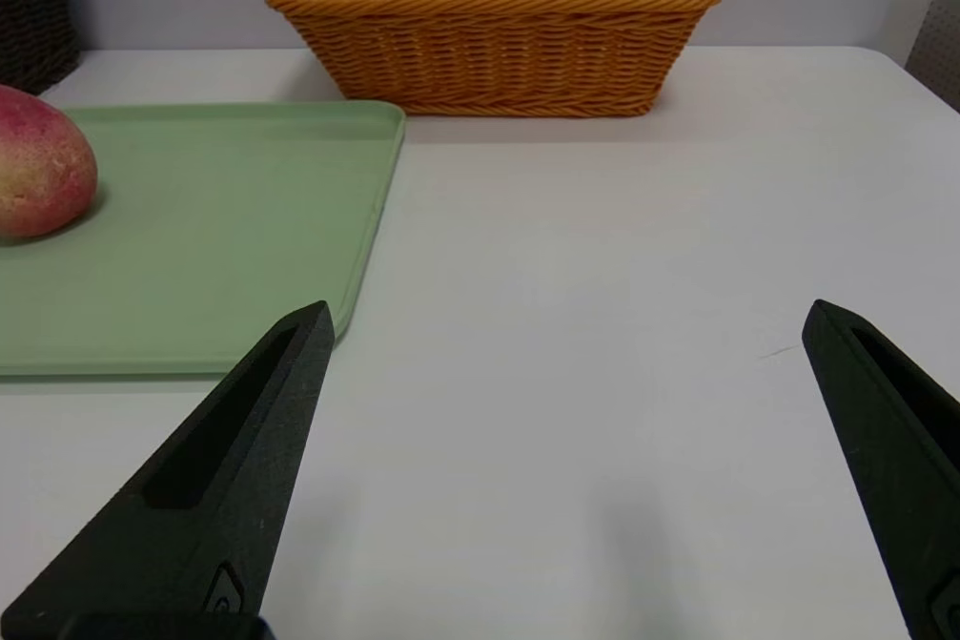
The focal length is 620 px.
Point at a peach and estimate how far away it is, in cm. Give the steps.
Position in the image: (6, 160)
Opposite edges: (6, 86), (6, 239)
Span in the image = 239 - 86 = 153 px
Actual span ~ 7.7 cm
Depth = focal length * actual span / span in the image = 620 * 7.7 / 153 = 31.2 cm
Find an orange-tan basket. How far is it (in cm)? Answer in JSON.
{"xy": [489, 57], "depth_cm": 40.4}
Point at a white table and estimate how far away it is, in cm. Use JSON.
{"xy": [623, 287], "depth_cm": 30.1}
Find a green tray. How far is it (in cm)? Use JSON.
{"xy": [185, 287], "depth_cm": 30.1}
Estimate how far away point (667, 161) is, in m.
0.397
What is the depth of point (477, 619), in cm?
18.4
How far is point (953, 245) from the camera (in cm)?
32.5
